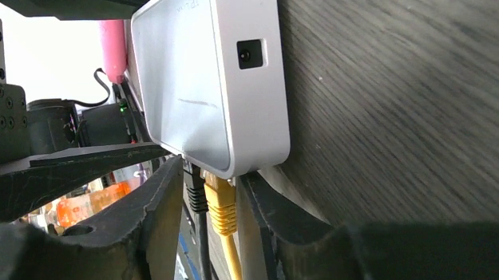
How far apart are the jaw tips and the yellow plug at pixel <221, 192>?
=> 15 millimetres
